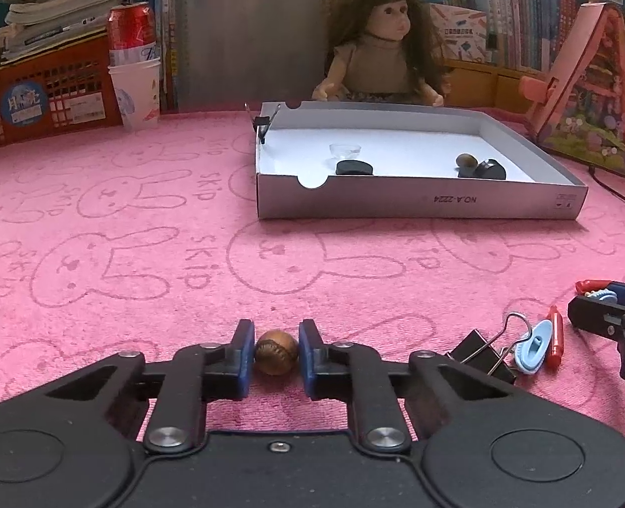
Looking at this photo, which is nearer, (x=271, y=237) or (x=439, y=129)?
(x=271, y=237)

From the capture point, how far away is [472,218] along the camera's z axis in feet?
0.93

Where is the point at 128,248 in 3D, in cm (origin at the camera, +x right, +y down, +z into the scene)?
(-12.6, -0.3, 23.4)

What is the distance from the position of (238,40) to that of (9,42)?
0.38 metres

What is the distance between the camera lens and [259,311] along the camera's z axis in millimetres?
195

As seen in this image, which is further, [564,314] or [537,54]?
[537,54]

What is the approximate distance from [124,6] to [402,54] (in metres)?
0.39

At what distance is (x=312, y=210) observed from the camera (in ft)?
0.86

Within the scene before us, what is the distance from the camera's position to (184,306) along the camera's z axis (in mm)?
194

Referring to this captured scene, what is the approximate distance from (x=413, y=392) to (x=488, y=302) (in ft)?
0.45

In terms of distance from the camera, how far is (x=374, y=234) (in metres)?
0.26

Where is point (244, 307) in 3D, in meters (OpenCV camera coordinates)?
(-0.036, 0.029, 0.197)

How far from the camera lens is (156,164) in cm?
35.5

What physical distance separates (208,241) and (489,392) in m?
0.20

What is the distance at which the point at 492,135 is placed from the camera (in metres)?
0.44

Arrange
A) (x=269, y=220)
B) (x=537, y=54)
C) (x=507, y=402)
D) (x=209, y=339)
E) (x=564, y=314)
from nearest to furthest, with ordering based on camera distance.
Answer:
(x=507, y=402)
(x=209, y=339)
(x=564, y=314)
(x=269, y=220)
(x=537, y=54)

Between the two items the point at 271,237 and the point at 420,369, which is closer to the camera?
the point at 420,369

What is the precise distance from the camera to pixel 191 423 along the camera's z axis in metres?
0.06

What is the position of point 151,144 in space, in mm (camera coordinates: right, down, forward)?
(-195, -133, 411)

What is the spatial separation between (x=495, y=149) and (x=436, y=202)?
0.23m

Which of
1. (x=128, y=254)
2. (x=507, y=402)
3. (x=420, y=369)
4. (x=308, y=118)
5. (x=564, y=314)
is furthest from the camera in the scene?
(x=308, y=118)

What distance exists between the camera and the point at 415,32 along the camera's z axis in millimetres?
452

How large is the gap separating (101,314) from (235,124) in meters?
0.35
